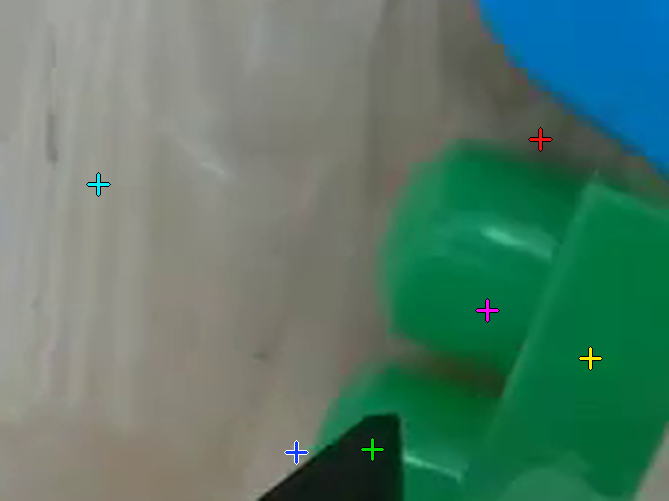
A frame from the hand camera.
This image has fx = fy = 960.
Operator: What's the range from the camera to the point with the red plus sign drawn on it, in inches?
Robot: 5.2
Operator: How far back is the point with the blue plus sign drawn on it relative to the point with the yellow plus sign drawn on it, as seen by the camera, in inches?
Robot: 1.6
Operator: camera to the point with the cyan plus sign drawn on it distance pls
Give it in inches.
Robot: 5.7
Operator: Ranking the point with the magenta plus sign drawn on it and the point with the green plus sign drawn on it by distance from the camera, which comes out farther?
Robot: point with the magenta plus sign drawn on it
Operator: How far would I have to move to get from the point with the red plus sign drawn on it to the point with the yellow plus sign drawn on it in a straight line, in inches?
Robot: 1.4
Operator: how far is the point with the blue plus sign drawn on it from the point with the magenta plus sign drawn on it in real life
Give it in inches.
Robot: 1.8
